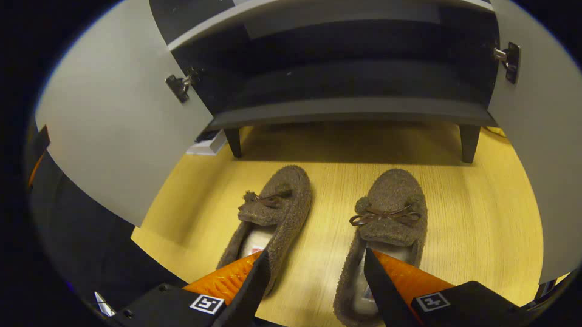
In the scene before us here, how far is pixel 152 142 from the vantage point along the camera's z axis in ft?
0.723

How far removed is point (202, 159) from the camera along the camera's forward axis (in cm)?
44.9

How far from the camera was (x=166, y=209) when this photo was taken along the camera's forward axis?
0.373m

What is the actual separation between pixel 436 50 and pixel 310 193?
42.9 centimetres

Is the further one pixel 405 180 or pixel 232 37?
pixel 232 37

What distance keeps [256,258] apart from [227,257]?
0.106 meters

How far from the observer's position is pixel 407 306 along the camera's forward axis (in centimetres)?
5.4

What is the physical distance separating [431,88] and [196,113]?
14.42 inches

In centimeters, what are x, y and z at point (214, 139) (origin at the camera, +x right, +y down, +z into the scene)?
(-18.1, -6.4, 43.3)

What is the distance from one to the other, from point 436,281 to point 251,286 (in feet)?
0.358

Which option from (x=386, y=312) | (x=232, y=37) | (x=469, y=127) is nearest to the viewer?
(x=386, y=312)

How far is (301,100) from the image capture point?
0.891 ft

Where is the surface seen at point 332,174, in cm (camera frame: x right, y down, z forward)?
(6.5, 1.9, 30.0)

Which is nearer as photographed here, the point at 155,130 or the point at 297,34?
the point at 155,130

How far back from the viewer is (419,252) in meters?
0.135

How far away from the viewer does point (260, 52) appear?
42.8cm

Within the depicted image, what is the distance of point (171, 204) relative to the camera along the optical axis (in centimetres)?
37.9

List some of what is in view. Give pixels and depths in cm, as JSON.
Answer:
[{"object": "shoe cabinet", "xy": [351, 108], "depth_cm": 22.2}, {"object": "yellow wooden floor", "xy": [472, 211], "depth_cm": 17.5}]
